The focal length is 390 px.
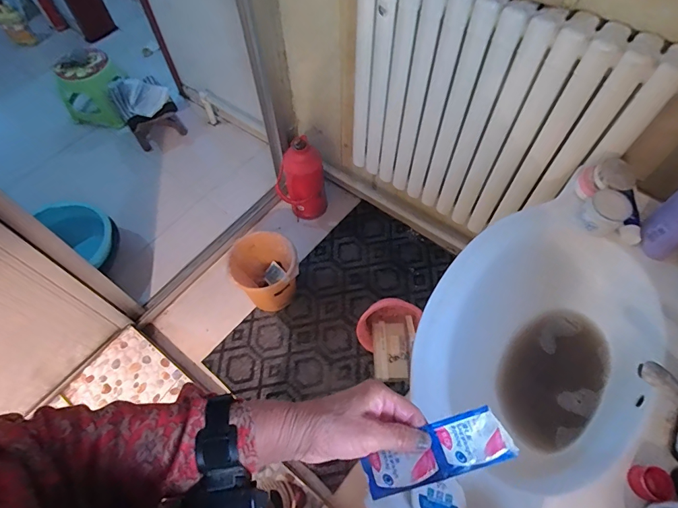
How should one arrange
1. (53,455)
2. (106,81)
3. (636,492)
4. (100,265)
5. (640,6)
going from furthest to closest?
(106,81), (100,265), (640,6), (636,492), (53,455)

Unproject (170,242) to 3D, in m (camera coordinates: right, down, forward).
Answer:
(-0.776, -0.054, 1.811)

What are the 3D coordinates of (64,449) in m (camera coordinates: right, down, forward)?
(-0.214, 0.152, 0.306)

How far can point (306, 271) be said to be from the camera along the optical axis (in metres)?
1.670

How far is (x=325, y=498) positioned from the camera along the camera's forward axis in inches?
48.31

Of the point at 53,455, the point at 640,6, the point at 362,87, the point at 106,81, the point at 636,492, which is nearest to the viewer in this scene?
the point at 53,455

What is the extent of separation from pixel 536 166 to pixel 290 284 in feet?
2.939

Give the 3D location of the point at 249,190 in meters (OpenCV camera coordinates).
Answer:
(-0.456, -0.325, 2.005)

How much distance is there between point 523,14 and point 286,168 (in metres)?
1.030

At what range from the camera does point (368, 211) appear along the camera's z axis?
1.838 metres

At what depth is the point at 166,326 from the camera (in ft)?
5.068

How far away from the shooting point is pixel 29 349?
128.7 cm

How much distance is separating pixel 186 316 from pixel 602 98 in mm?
1491

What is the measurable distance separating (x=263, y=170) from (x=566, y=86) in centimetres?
146.3

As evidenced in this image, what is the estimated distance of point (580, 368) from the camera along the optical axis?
0.794 m

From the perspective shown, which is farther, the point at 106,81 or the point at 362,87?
the point at 106,81

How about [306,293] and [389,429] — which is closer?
[389,429]

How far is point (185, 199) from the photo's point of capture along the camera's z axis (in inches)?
75.09

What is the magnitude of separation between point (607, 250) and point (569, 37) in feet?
1.417

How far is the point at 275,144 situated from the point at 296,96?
0.775ft

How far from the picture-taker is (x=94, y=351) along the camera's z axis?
4.616ft

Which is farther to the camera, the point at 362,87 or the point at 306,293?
the point at 306,293

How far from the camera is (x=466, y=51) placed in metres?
0.922
